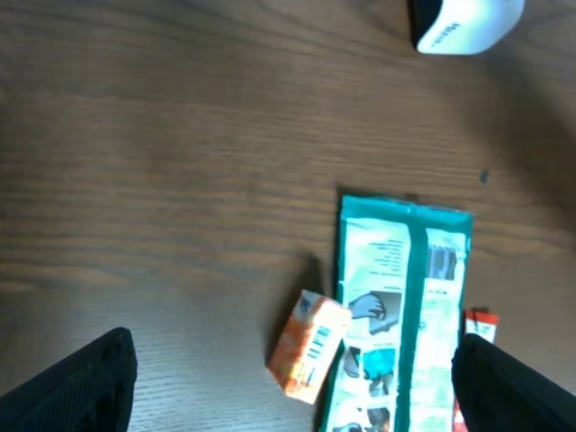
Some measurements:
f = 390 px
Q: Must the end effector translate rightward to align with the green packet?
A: Yes.
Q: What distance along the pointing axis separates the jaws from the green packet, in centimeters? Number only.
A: 23.0
